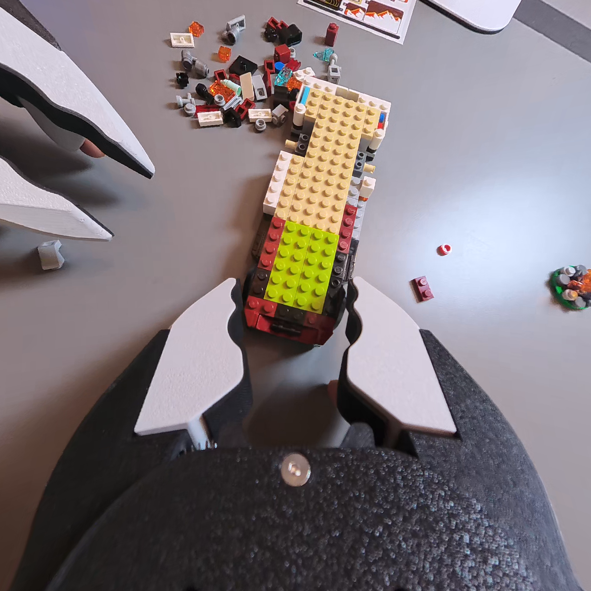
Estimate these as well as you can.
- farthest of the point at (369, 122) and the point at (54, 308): The point at (369, 122)
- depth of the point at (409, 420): 6.2cm
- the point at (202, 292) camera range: 15.1cm
